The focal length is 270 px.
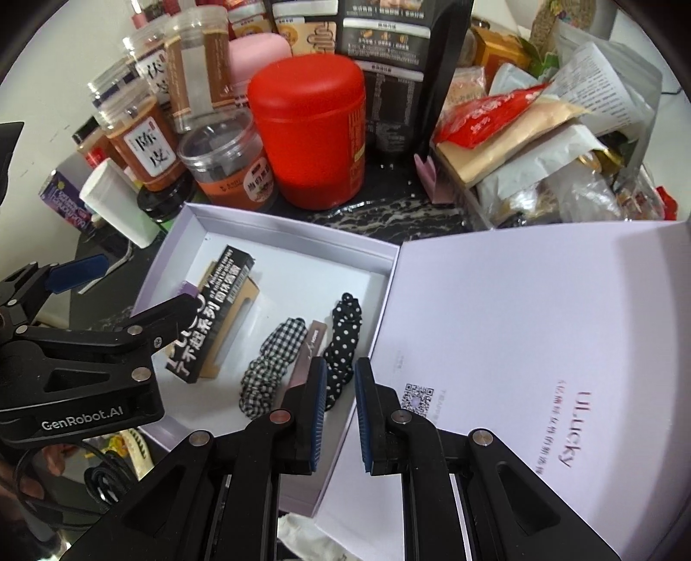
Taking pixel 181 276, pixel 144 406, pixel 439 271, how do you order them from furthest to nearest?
pixel 181 276 > pixel 439 271 > pixel 144 406

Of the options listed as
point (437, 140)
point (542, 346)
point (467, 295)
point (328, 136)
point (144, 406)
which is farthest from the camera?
point (437, 140)

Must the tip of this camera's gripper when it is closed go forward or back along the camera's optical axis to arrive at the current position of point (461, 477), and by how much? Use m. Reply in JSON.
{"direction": "back", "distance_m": 0.072}

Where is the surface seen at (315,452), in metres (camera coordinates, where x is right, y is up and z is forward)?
(-0.007, -0.045, 0.066)

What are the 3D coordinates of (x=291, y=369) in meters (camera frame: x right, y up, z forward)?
(-0.042, -0.064, 0.219)

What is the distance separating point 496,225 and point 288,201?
228mm

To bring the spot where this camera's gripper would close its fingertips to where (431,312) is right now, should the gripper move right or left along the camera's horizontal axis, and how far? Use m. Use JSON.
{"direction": "right", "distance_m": 0.055}

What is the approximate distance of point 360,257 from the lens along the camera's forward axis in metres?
0.236

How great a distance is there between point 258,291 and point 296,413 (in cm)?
18.6

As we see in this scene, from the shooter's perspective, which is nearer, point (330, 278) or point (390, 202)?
point (330, 278)

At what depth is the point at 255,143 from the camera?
0.699 feet

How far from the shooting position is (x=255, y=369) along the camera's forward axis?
204mm

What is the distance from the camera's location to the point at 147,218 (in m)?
0.271

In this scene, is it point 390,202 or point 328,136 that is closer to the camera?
point 328,136

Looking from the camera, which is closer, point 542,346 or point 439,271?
point 542,346

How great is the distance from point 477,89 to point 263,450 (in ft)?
1.393

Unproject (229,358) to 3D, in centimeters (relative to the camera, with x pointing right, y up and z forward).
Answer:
(-10.6, -6.2, 23.5)

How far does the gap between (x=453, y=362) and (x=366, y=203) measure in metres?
0.212

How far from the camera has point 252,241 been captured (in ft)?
0.890

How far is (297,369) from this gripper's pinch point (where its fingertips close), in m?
0.099

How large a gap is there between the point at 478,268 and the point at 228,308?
0.607 feet

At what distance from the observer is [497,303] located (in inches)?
5.00

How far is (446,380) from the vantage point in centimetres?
13.0

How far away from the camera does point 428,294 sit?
0.164m

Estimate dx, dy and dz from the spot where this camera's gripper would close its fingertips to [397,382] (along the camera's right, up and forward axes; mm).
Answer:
(33, -16, 22)

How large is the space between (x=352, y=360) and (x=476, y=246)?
0.140 metres

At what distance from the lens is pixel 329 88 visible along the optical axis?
0.152 m
